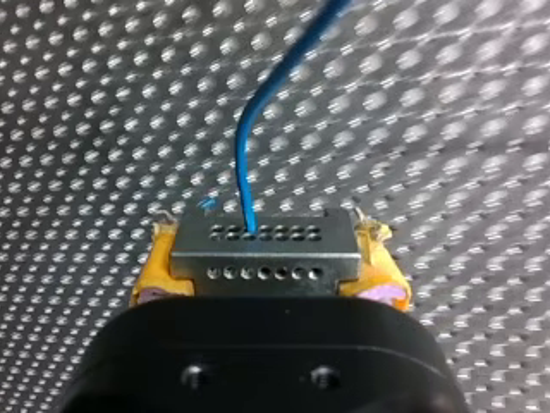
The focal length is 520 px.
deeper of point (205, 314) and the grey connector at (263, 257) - the grey connector at (263, 257)
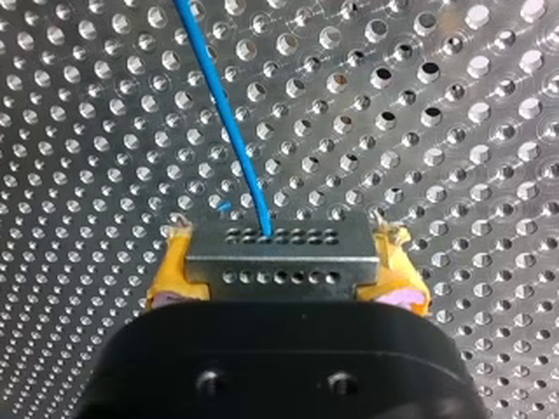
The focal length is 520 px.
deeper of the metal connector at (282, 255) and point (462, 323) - point (462, 323)
